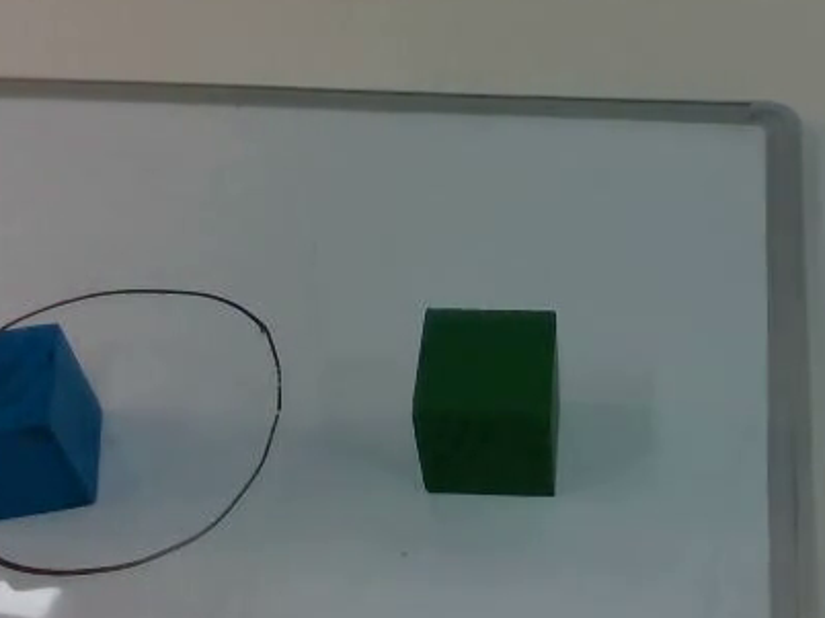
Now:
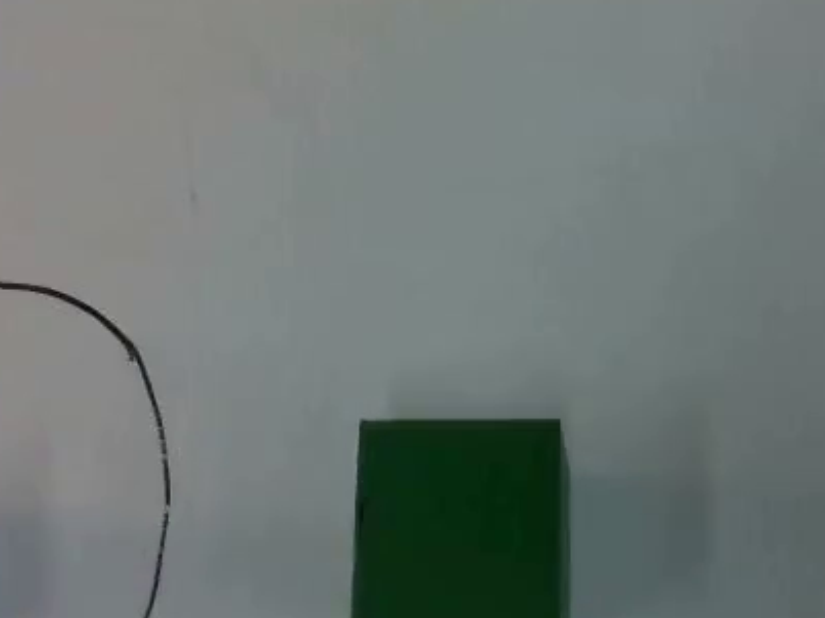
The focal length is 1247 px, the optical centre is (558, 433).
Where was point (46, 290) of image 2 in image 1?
[208, 295]
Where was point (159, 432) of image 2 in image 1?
[276, 372]
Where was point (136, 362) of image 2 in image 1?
[265, 333]
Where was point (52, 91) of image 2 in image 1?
[226, 197]
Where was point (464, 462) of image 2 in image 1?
[494, 330]
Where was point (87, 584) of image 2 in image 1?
[214, 454]
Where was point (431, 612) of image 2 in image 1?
[467, 403]
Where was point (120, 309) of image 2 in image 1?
[257, 307]
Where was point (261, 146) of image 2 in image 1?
[363, 228]
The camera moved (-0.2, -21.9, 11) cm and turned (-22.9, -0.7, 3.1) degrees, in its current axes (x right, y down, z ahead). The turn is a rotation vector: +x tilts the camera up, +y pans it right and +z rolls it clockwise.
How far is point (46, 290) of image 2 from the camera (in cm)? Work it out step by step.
Same point in image 1: (208, 295)
Lens distortion: small
Corrected for the turn = (208, 295) rotated by (22.9, 0.7, -3.1) degrees = (156, -239)
Disparity in y = -239 - 290 = -529 px
Pixels from centre = -239 - 433 = -672 px
Depth = (focal length * move down - pixels from centre * move ahead) / disparity = (1247 * (-21.9) - (-672) * 11) / (-529) = (-27309.3 - (-7392)) / (-529) = -19917.3 / (-529) = 37.7 cm
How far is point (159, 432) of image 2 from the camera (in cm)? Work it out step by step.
Same point in image 1: (276, 372)
Lens distortion: small
Corrected for the turn = (276, 372) rotated by (22.9, 0.7, -3.1) degrees = (246, -148)
Disparity in y = -148 - 432 = -580 px
Pixels from centre = -148 - 433 = -581 px
Depth = (focal length * move down - pixels from centre * move ahead) / disparity = (1247 * (-21.9) - (-581) * 11) / (-580) = (-27309.3 - (-6391)) / (-580) = -20918.3 / (-580) = 36.1 cm
